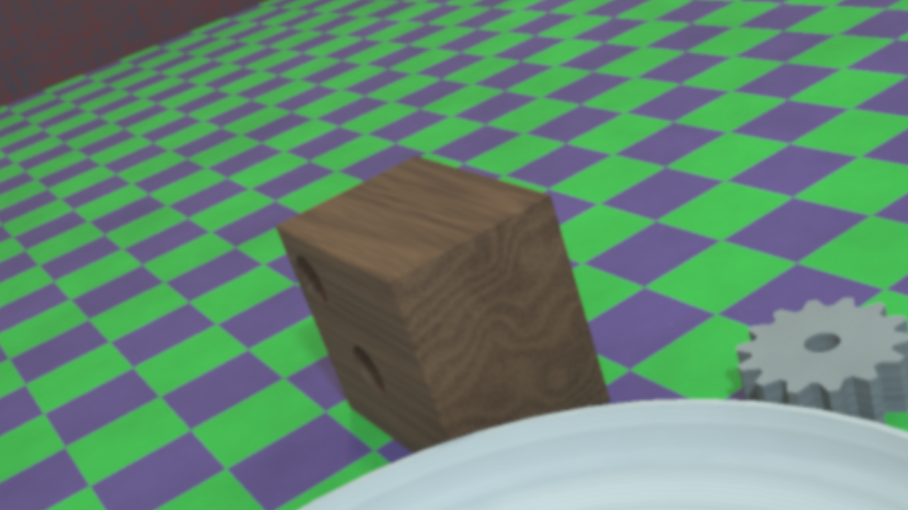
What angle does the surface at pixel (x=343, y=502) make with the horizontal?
82 deg
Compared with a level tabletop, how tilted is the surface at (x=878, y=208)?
0 deg
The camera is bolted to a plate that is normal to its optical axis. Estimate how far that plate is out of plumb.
23 deg
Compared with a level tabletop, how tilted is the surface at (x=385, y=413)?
90 deg
